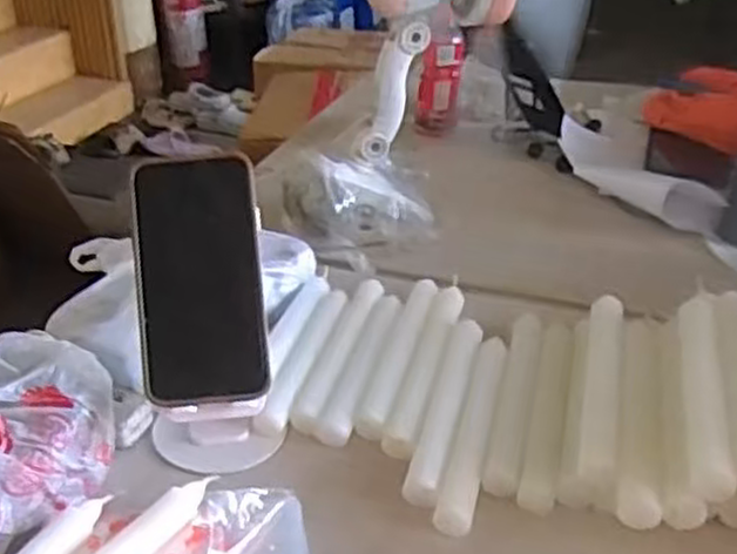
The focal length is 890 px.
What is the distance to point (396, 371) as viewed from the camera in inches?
26.13

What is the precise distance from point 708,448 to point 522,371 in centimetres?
16.0

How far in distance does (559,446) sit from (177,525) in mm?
250

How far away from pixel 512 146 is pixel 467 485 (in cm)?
61.3

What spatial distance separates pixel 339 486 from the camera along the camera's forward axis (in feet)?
1.87

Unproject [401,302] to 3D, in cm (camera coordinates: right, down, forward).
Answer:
(2.5, 2.3, 75.5)

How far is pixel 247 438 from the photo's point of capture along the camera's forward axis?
61.4cm

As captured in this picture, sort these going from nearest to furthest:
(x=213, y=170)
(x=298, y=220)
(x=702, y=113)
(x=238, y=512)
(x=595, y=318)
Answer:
1. (x=238, y=512)
2. (x=213, y=170)
3. (x=595, y=318)
4. (x=298, y=220)
5. (x=702, y=113)

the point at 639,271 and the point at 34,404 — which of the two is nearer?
the point at 34,404

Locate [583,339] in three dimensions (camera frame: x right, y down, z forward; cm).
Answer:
(15.6, 4.8, 68.6)

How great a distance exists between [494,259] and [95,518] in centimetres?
44.9

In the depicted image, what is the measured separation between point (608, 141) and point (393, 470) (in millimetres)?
627

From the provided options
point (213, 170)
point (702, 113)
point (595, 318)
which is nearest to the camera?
point (213, 170)

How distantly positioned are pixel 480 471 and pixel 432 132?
2.139ft

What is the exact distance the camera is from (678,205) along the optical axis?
2.911 ft

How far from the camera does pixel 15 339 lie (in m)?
0.58

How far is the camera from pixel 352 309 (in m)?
0.74

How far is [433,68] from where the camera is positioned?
113.1 centimetres

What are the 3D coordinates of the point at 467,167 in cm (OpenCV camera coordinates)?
(10.7, -12.2, 104.0)

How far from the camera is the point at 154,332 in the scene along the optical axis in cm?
55.9

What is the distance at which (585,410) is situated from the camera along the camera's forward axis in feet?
1.98

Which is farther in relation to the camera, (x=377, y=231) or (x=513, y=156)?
(x=513, y=156)

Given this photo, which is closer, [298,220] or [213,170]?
[213,170]
